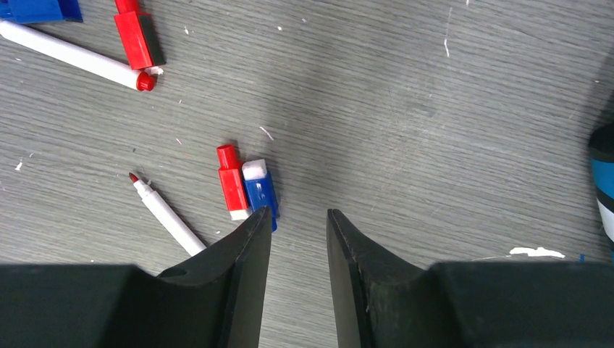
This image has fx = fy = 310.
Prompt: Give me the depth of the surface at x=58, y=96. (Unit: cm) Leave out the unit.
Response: 16.4

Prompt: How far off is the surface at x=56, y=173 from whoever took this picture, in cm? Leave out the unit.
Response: 18.2

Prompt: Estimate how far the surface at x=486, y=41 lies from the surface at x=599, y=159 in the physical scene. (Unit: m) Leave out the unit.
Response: 0.079

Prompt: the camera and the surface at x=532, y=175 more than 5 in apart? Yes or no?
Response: Yes.

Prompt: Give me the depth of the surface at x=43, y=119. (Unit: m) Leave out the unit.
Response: 0.170

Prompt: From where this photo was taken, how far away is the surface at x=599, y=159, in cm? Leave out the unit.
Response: 14.8

